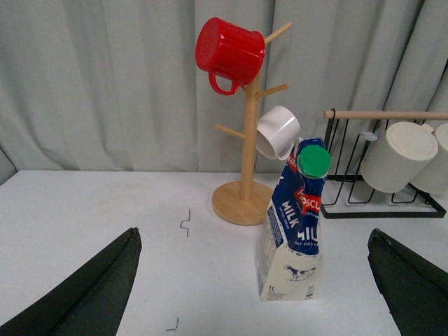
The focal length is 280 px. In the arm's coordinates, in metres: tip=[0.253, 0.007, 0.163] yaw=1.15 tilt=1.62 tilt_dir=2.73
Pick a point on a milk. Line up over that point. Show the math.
Milk: at (294, 232)
Going straight down, the gripper lands: below the image
Offset right in the image ≈ 0.070 m
Offset up in the image ≈ 0.151 m
Image right, in the arm's axes = (cos(yaw), sin(yaw)) = (cos(1.15), sin(1.15)) = (0.408, 0.913)
Image up, in the arm's axes = (-sin(yaw), cos(yaw)) = (-0.913, 0.408)
Move = offset right * image right + offset up * image up = 0.070 * (0.408, 0.913) + 0.151 * (-0.913, 0.408) = (-0.109, 0.126) m
Target = tip + move = (0.253, 0.007) + (-0.109, 0.126) = (0.144, 0.133) m
Distance to move = sqrt((-0.109)^2 + 0.126^2) = 0.167 m
Lined up before moving (within 0.02 m)? 0.167 >= 0.02, so no
